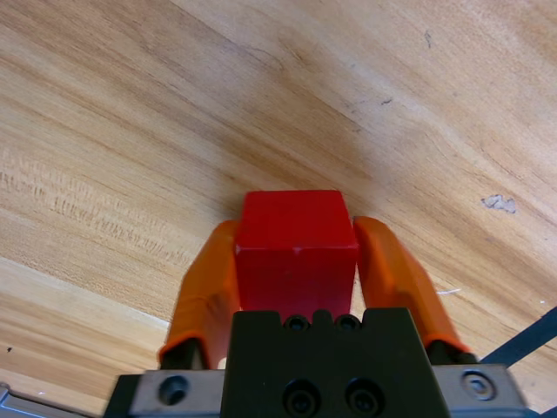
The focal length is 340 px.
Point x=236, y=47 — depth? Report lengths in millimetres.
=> I'd estimate 116 mm.
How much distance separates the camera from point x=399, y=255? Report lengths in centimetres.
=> It's roughly 11.0 cm from the lens.
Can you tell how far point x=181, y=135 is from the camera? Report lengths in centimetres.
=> That's 13.2 cm.
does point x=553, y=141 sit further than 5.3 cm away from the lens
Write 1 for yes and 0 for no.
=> 1
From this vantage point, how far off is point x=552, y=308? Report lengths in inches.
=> Around 7.1 in.
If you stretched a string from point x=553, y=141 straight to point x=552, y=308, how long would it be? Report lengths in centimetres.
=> The distance is about 10.0 cm.
